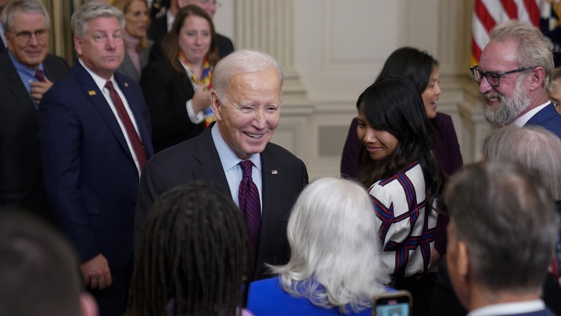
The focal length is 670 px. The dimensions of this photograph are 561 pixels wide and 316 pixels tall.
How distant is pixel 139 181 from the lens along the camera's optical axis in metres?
3.36

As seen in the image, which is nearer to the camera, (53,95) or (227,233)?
(227,233)

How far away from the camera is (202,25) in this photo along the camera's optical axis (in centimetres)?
415

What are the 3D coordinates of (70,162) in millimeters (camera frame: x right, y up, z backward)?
(-951, -21, -3051)

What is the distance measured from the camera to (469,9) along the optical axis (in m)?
5.95

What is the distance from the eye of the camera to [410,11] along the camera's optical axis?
20.2 feet

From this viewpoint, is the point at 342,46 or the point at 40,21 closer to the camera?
the point at 40,21

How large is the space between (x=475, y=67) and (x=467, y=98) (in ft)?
9.93

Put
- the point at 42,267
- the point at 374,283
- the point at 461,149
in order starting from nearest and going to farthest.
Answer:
the point at 42,267
the point at 374,283
the point at 461,149

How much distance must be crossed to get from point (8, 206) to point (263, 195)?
5.21 ft

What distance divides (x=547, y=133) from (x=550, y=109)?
42.0 inches

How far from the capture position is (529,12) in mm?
5352

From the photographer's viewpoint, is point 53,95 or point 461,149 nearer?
point 53,95

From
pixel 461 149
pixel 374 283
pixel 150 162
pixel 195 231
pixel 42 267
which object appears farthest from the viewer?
pixel 461 149

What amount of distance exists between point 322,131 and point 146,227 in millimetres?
4645

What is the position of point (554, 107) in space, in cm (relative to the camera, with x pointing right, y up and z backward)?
(117, 22, -287)

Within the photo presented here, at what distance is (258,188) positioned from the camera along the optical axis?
2463 mm

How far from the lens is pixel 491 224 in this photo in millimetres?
1264

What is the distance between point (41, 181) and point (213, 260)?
7.38 ft

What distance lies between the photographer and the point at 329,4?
6.05 m

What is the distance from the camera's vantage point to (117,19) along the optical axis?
347cm

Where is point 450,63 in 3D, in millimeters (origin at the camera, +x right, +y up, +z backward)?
(1548, 855, -6117)

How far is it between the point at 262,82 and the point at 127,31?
8.19 feet
